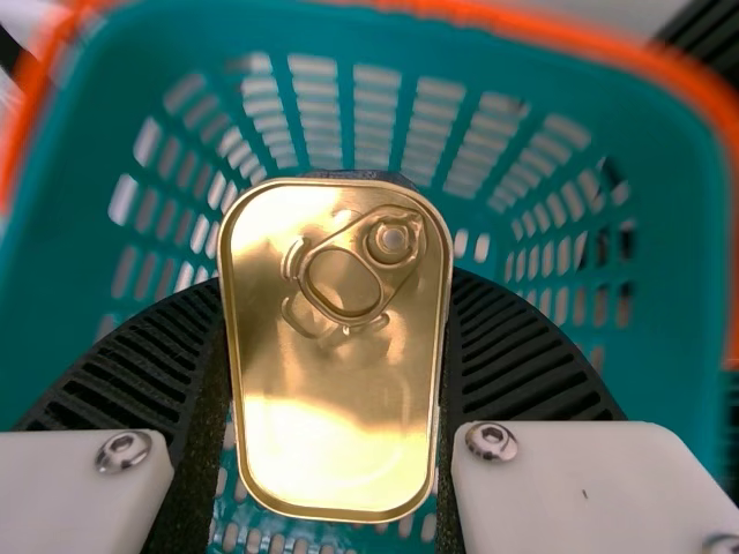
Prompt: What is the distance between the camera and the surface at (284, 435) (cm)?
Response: 12

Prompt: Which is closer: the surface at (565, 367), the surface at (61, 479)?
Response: surface at (61, 479)

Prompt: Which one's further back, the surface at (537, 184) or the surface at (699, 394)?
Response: surface at (537, 184)

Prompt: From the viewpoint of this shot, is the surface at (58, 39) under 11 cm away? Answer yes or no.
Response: no

